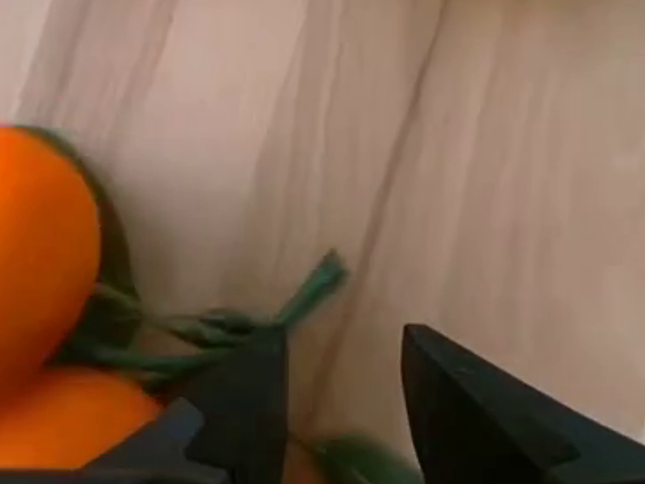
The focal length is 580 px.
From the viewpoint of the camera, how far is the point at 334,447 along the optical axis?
110mm

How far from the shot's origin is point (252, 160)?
0.357 ft

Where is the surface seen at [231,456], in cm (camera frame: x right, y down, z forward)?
(-1.0, 2.3, 6.2)

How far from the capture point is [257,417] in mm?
73

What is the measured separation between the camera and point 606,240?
0.392 ft

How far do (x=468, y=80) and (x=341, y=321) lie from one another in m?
0.05

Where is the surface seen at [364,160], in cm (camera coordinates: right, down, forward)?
(0.8, -1.6, 11.2)

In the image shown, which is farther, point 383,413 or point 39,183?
point 383,413

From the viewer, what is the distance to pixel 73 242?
0.273ft

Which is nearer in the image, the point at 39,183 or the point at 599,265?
the point at 39,183

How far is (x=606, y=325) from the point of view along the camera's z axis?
0.391 ft

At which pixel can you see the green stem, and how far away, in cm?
[179, 360], 10.3 cm

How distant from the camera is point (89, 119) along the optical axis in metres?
0.10

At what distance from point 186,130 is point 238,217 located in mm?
19

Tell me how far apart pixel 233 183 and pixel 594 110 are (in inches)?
2.92

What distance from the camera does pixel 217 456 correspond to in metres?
0.06

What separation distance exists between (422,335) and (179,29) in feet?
0.24
